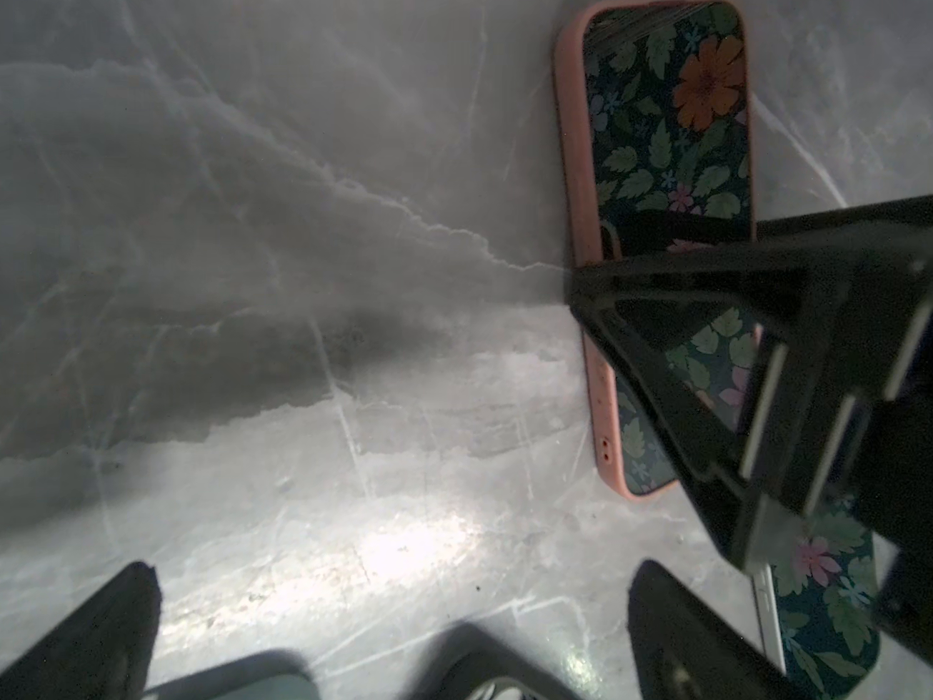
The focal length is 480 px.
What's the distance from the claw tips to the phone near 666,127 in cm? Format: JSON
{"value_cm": 14.8}
